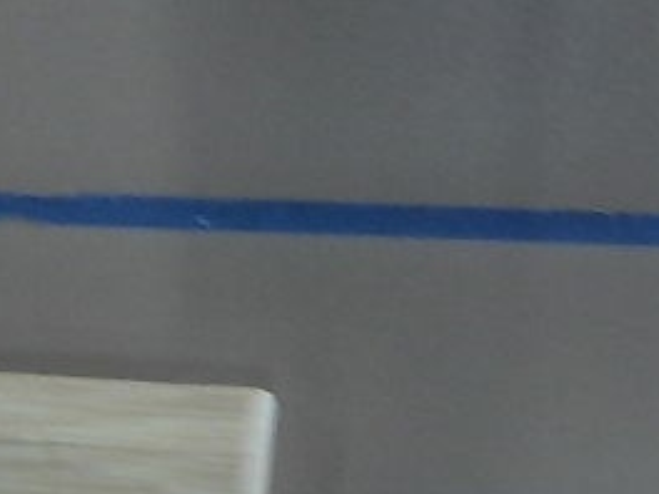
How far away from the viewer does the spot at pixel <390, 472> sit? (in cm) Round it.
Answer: 33 cm
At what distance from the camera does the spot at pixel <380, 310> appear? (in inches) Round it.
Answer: 13 in
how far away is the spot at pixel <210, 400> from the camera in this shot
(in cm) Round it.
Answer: 33 cm
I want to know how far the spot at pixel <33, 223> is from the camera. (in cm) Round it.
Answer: 35 cm
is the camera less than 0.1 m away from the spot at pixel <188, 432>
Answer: nope
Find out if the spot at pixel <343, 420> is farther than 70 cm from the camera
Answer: nope
